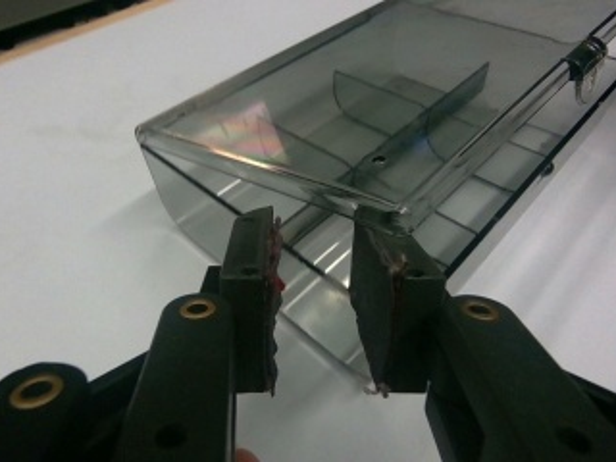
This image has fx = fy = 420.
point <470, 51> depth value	23.6cm.
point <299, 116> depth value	23.1cm.
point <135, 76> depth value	29.4cm.
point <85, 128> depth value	25.2cm.
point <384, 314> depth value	8.2cm.
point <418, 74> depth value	26.6cm.
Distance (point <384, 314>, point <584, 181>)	17.7cm.
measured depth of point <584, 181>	20.9cm.
